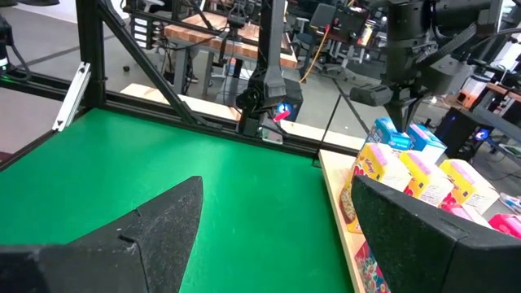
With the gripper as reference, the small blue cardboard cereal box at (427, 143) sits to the right.
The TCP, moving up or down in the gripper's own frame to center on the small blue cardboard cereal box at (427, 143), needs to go 105 mm down.
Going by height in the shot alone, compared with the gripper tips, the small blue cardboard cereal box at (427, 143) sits higher.
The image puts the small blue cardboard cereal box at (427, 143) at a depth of 457 mm.
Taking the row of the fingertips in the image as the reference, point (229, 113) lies above it.
